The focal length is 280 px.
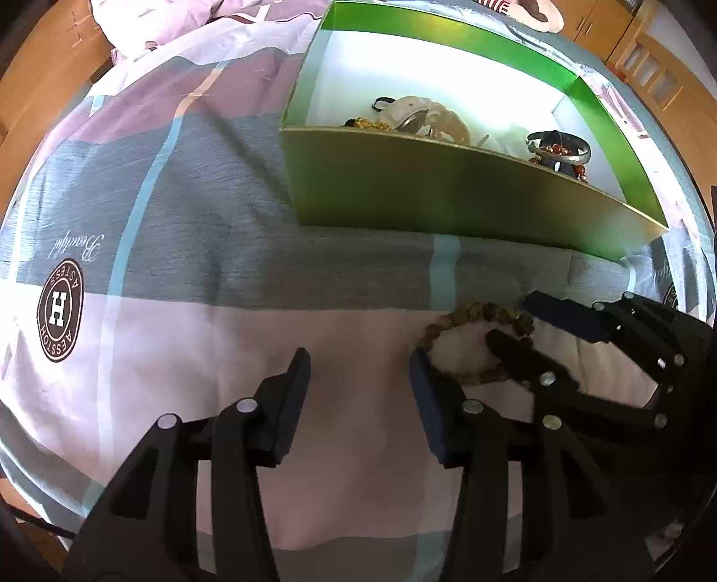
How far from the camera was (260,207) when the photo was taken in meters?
0.150

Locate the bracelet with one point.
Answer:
(475, 340)

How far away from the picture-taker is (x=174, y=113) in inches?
6.86

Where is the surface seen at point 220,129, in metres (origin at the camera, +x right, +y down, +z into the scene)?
(-0.107, -0.120, 0.169)

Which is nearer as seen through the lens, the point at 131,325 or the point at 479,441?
the point at 479,441

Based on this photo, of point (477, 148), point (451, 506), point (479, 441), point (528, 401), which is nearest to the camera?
point (479, 441)

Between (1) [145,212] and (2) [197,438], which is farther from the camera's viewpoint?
(1) [145,212]

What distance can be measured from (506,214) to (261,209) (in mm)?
137

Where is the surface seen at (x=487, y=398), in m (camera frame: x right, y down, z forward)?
(0.071, 0.063, 0.131)

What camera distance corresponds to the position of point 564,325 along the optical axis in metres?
0.121

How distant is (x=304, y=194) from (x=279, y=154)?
69 millimetres

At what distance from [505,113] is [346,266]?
0.778ft

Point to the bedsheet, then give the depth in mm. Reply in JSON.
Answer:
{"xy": [179, 251], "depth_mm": 139}

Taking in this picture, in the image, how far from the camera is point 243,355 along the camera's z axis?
0.415 ft

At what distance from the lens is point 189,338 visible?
0.126 meters

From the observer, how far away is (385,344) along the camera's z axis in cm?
13.5

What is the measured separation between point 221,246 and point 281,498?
141 millimetres

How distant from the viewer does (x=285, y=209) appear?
5.93 inches

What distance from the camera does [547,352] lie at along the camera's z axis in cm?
14.2
